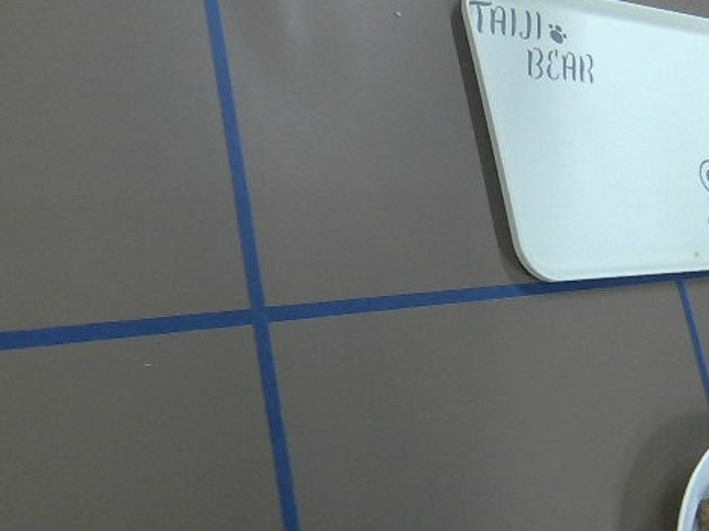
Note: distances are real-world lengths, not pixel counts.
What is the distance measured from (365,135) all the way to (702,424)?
1.238 feet

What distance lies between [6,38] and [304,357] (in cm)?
25.6

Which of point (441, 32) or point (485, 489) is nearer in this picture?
point (485, 489)

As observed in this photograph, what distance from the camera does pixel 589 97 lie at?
2.100 ft

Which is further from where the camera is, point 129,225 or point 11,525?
point 129,225

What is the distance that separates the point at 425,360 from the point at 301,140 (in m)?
0.174

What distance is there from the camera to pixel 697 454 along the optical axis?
1.925ft

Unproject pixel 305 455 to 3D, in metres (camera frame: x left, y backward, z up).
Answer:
(0.030, -0.426, -0.116)

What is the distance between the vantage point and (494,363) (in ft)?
1.683

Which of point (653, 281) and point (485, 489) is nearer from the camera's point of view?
point (485, 489)

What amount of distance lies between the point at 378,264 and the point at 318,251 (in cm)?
4.6

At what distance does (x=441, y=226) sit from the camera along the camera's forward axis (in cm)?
52.4

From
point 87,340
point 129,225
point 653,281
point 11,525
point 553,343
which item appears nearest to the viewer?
point 11,525

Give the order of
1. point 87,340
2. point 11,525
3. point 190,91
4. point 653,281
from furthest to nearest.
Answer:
1. point 653,281
2. point 190,91
3. point 87,340
4. point 11,525

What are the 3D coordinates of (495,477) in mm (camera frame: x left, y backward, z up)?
(-98, -487, -147)

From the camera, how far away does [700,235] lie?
66.3 cm

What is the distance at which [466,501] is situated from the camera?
471mm

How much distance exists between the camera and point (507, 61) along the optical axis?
23.69 inches

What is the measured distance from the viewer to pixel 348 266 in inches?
18.80

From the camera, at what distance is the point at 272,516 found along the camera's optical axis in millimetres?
406

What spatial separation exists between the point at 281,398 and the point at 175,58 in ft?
0.747

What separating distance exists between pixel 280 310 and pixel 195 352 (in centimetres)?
6.2

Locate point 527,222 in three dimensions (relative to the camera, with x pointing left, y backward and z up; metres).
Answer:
(-0.137, -0.563, 0.034)
